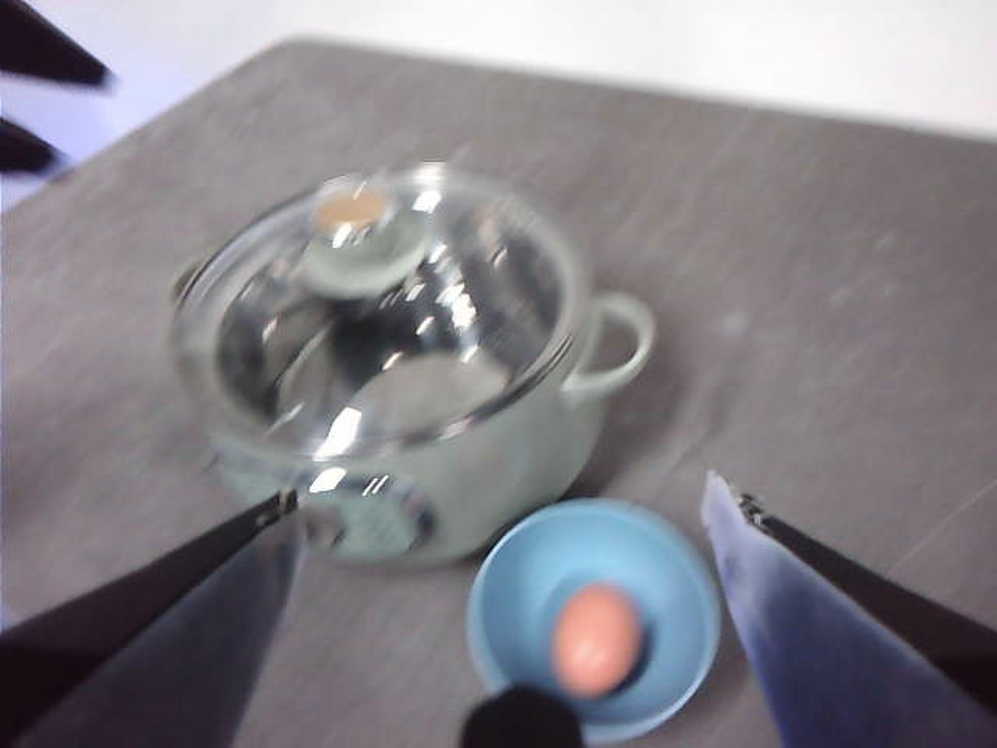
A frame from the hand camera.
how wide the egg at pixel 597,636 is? about 4.4cm
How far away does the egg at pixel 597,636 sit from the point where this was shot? about 35.7cm
